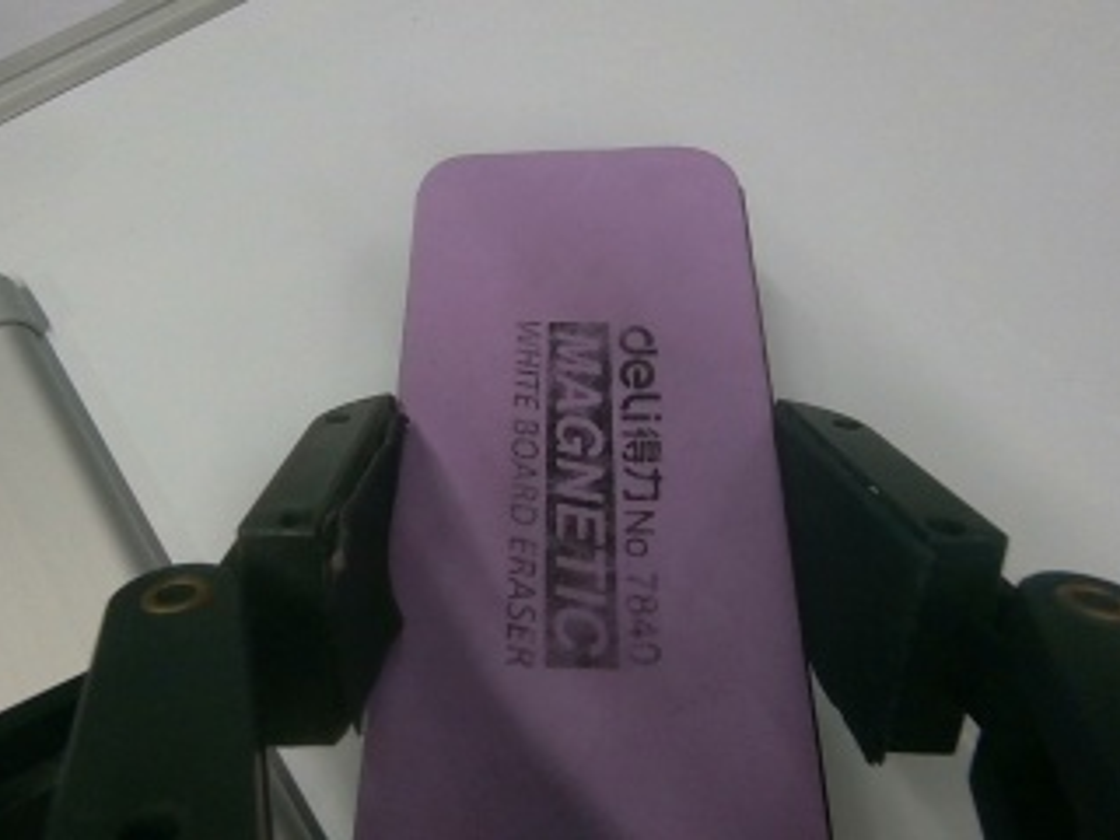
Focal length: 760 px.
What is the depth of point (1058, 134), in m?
0.153
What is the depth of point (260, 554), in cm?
6.6
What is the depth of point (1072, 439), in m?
0.126
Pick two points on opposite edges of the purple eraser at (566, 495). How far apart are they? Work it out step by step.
Physical span ≈ 4.2 cm
Edges: (400, 495), (778, 495)
Apparent span = 778 - 400 = 378 px
